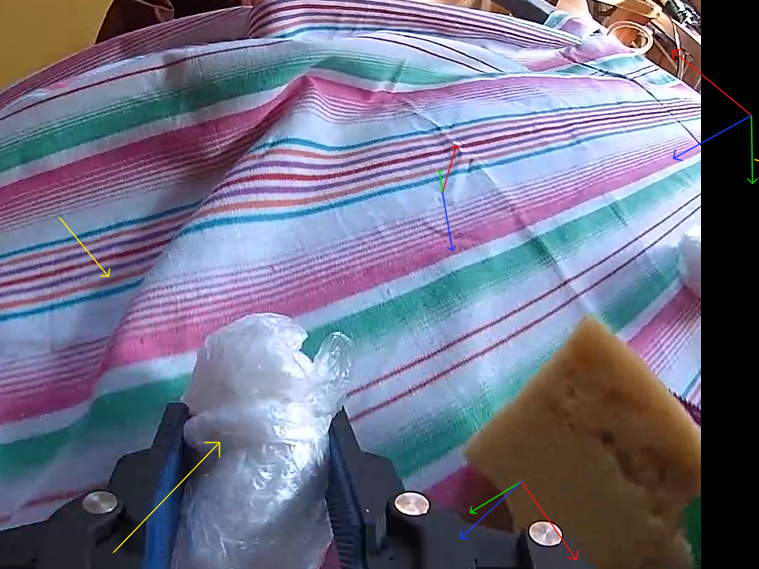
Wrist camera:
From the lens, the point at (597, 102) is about 30.9 cm away.
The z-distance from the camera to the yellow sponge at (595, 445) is 10.4 cm.
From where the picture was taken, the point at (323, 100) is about 19.7 cm away.
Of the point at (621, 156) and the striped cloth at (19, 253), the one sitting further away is the point at (621, 156).
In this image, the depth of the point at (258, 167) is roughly 16.7 cm.
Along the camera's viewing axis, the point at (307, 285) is 15.7 cm out.
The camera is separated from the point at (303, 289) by 15.6 cm.
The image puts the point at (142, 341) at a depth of 12.2 cm.
